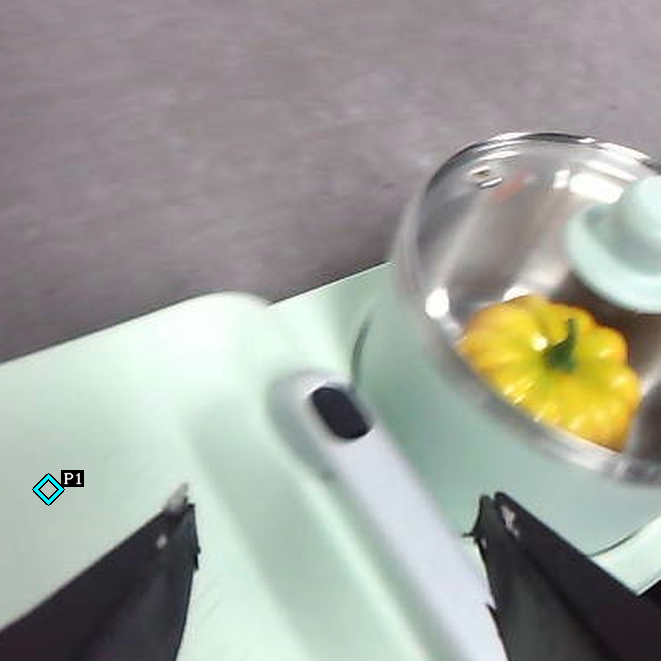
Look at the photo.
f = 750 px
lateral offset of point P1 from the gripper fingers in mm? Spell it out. left one hundred millimetres
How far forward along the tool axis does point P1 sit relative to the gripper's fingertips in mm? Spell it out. one hundred seventeen millimetres
